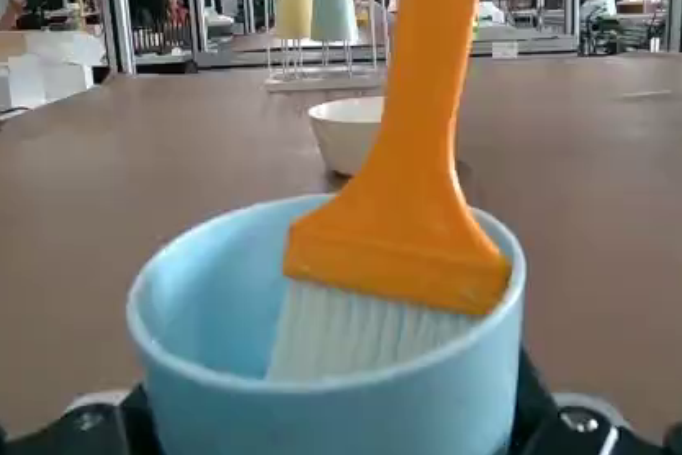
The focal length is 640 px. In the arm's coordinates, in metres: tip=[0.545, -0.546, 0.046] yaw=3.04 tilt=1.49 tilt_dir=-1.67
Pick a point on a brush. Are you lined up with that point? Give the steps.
Brush: pixel (429, 64)
Going straight down, the gripper lands: below the picture
Offset right in the picture ≈ 0.020 m
Offset up in the picture ≈ -0.027 m (measured in the arm's xy plane; from this camera angle, the point appears above the landing spot)
Picture right, in the arm's axes = (cos(yaw), sin(yaw)) = (cos(3.04), sin(3.04)) = (-0.995, 0.101)
Picture up, in the arm's axes = (-sin(yaw), cos(yaw)) = (-0.101, -0.995)
Move = offset right × picture right + offset up × picture up = 0.020 × (-0.995, 0.101) + (-0.027) × (-0.101, -0.995) = (-0.017, 0.029) m
New position = tip + move = (0.545, -0.546) + (-0.017, 0.029) = (0.528, -0.517) m
Distance to move = √((-0.017)² + 0.029²) = 0.034 m
Lined up (within 0.02 m)? 0.034 ≥ 0.02, so no
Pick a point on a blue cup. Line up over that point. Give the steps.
Blue cup: pixel (341, 442)
Going straight down, the gripper lands: below the picture
Offset right in the picture ≈ 0.004 m
Offset up in the picture ≈ -0.066 m (measured in the arm's xy plane; from this camera angle, the point appears above the landing spot)
Picture right, in the arm's axes = (cos(yaw), sin(yaw)) = (cos(3.04), sin(3.04)) = (-0.995, 0.101)
Picture up, in the arm's axes = (-sin(yaw), cos(yaw)) = (-0.101, -0.995)
Move = offset right × picture right + offset up × picture up = 0.004 × (-0.995, 0.101) + (-0.066) × (-0.101, -0.995) = (0.003, 0.066) m
New position = tip + move = (0.545, -0.546) + (0.003, 0.066) = (0.548, -0.480) m
Distance to move = √(0.003² + 0.066²) = 0.066 m
Lined up before the move (within 0.02 m)? 0.066 ≥ 0.02, so no
